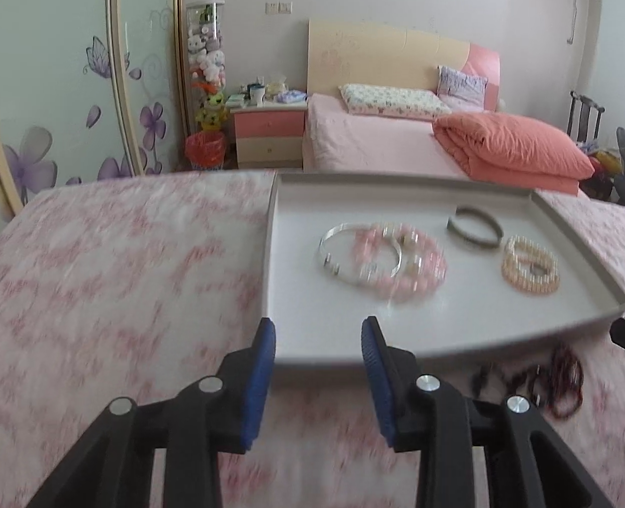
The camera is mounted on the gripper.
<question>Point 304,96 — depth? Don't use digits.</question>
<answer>One thousand seven hundred eighty-eight millimetres</answer>
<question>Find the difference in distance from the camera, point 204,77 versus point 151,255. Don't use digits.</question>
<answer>One thousand three hundred ninety-seven millimetres</answer>
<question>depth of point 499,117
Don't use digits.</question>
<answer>One thousand ninety-one millimetres</answer>
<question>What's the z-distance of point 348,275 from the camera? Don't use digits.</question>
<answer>Two hundred thirty-two millimetres</answer>
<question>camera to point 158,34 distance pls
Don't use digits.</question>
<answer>One thousand two hundred eighty-two millimetres</answer>
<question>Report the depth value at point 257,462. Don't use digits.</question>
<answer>One hundred thirty millimetres</answer>
